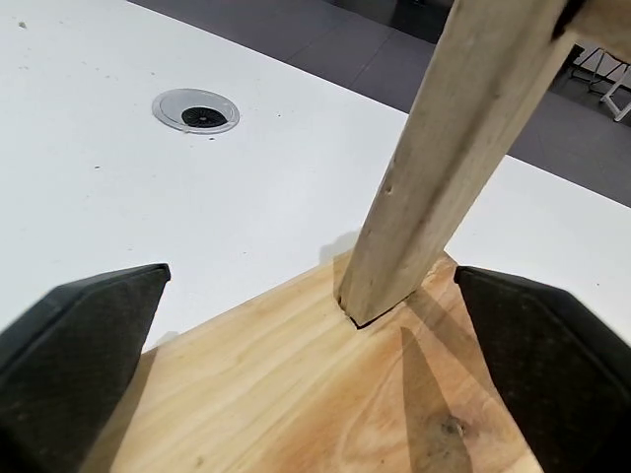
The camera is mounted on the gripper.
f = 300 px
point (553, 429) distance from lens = 2.4 inches.
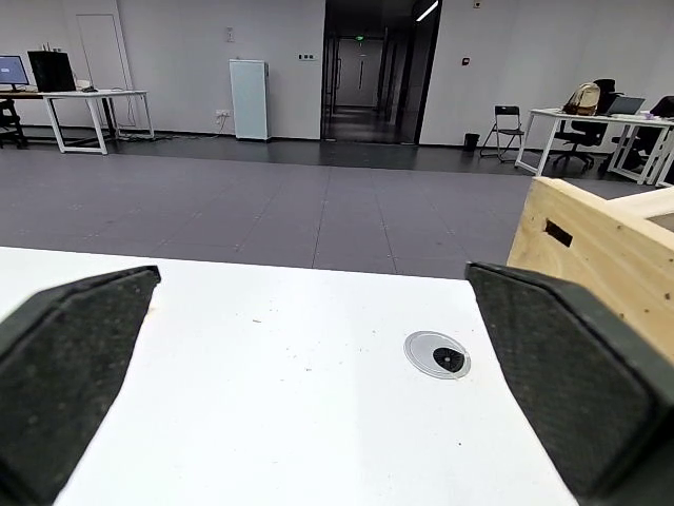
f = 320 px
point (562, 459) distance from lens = 2.4 inches.
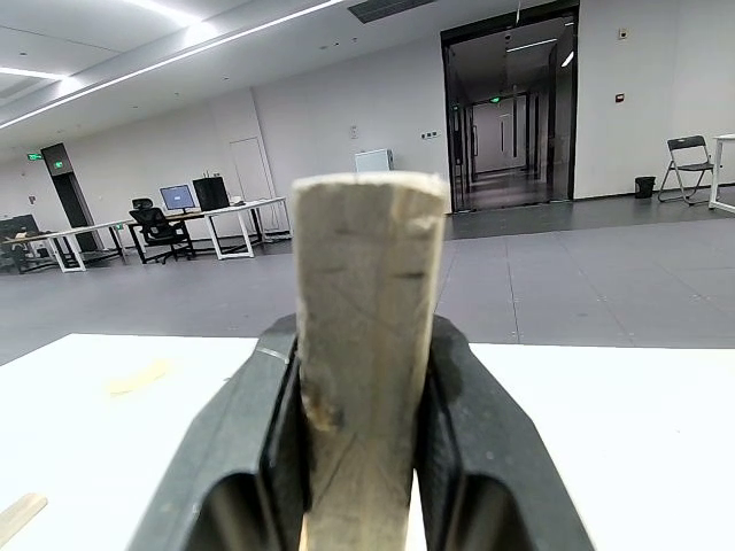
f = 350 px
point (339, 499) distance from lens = 2.8 inches.
